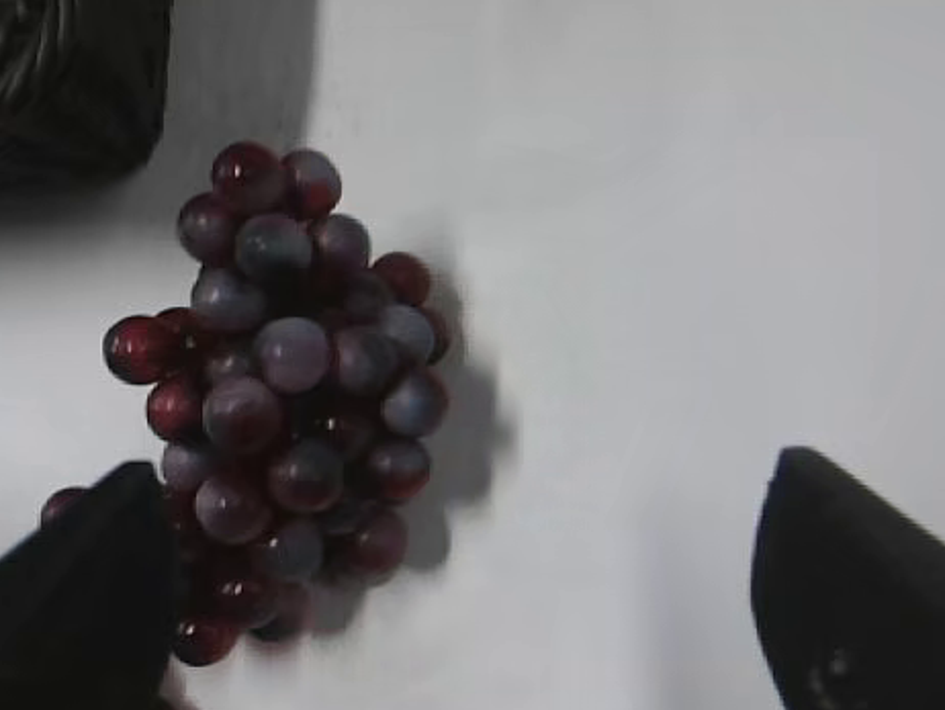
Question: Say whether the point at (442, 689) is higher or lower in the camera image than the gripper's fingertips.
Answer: Lower.

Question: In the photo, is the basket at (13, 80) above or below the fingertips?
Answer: Above.

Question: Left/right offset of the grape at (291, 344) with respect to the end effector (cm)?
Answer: Left: 4.1 centimetres.

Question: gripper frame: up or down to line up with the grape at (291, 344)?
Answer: Down.

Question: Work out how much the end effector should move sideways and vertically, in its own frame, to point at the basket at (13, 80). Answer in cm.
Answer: Left: 11.3 centimetres, up: 2.4 centimetres.

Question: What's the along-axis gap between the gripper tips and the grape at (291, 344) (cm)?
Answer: About 12.0 centimetres.

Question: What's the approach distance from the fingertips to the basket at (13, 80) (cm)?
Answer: About 16.4 centimetres.

